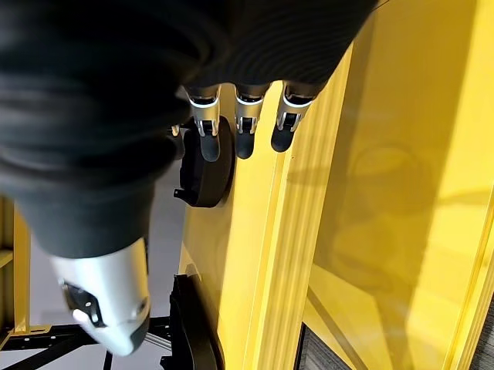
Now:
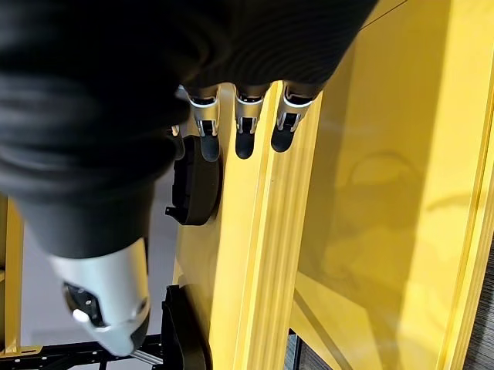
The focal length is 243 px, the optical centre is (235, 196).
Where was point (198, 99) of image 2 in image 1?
on the gripper
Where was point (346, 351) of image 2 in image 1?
[351, 337]
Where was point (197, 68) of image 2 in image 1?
on the gripper
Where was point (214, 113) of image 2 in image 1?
on the gripper
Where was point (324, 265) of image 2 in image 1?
[332, 253]
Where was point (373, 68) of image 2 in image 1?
[392, 48]
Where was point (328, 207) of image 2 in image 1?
[338, 195]
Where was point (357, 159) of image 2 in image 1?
[371, 144]
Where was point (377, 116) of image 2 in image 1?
[395, 99]
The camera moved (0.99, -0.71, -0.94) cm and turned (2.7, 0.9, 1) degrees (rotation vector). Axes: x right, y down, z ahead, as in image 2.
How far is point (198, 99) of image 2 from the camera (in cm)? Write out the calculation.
In image 1: it moves with the camera, so can't triangulate
Estimated depth ≈ 12.3 cm
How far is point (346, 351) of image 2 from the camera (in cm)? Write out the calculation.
In image 1: (351, 337)
Lens distortion: small
Corrected for the turn = (351, 337) rotated by (-2.7, -0.9, -1) degrees = (352, 350)
Shift in x = 352 − 346 = 6 px, too small to triangulate
Estimated depth ≈ 52.8 cm
